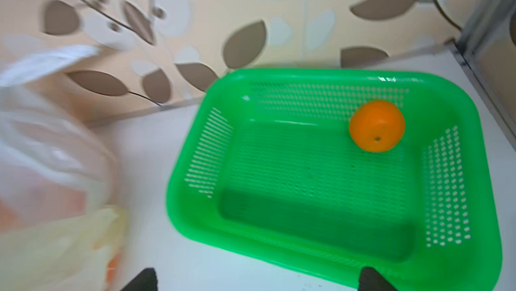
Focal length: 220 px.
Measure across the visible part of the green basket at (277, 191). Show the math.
True span ≈ 27.0 cm
Opposite edges: (319, 277), (380, 71)
Span in pixels = √((380 - 319)² + (277 - 71)²) = 215 px
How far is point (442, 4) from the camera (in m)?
0.393
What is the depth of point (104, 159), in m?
0.429
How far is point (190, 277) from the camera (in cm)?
35.6
